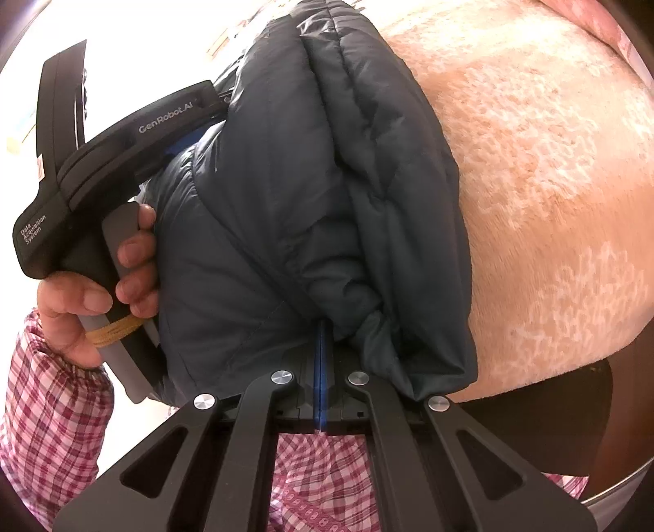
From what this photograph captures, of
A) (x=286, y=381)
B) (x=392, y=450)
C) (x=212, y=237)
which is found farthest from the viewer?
(x=212, y=237)

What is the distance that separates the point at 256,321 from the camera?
0.365 ft

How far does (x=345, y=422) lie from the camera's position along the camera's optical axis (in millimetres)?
65

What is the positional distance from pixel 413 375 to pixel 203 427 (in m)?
0.072

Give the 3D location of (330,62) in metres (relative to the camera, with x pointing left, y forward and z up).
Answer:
(-0.003, 0.085, 0.091)

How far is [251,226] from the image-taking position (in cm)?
9.9

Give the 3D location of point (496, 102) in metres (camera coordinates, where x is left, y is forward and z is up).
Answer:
(-0.128, 0.125, 0.123)

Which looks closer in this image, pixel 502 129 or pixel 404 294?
pixel 404 294

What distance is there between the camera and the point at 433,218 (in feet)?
0.247

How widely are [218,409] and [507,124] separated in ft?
0.724

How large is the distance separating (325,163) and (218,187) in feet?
0.167

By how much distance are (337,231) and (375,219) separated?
1.6 centimetres

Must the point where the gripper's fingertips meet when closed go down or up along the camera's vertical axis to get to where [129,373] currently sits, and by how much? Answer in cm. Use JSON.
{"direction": "down", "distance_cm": 3.3}

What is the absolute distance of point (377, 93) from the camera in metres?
0.077

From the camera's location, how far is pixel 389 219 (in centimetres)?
8.3

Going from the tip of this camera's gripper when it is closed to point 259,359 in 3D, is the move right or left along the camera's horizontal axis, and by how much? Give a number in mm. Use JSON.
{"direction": "left", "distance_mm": 32}

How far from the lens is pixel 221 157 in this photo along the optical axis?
0.327 ft

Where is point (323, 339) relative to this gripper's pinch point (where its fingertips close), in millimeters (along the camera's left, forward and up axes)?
(1, -30, 8)

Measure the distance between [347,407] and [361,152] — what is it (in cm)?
8.8

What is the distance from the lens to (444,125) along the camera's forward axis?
0.149m

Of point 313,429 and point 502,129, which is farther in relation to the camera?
point 502,129

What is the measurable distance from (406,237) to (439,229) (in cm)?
1.2

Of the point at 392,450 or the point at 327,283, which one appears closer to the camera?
the point at 392,450

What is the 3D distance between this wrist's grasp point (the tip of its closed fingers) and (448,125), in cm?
16.8

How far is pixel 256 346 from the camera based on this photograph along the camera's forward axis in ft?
0.369

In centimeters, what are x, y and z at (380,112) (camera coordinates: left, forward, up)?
(-2.1, 7.9, 5.8)

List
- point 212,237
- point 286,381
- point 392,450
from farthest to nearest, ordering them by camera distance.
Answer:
point 212,237
point 286,381
point 392,450
